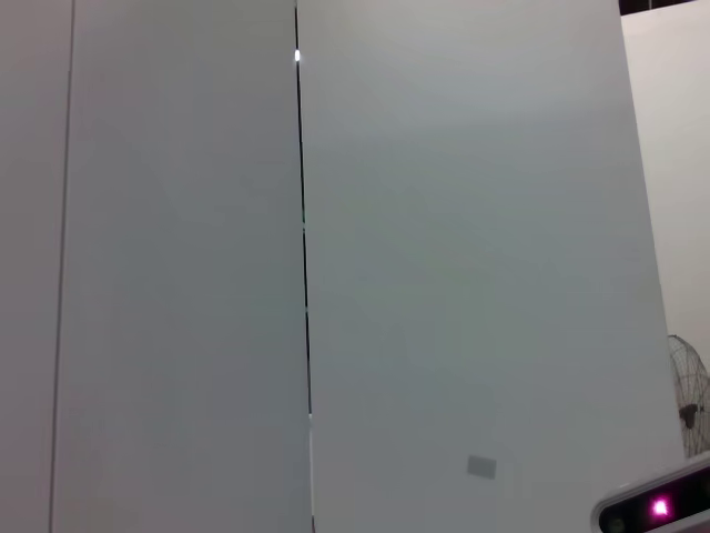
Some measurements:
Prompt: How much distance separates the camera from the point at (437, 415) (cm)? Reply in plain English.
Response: The point at (437, 415) appears at a camera distance of 75.8 cm.

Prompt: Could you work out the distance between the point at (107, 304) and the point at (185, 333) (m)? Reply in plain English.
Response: A straight line from the point at (107, 304) to the point at (185, 333) would be 0.100 m long.

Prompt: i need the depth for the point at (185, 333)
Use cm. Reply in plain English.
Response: The point at (185, 333) appears at a camera distance of 58.5 cm.

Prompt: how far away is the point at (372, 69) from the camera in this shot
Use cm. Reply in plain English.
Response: The range from the camera to the point at (372, 69) is 87.9 cm.

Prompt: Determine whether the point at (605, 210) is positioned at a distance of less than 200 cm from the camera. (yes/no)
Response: yes

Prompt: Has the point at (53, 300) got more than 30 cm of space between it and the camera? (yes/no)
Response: yes

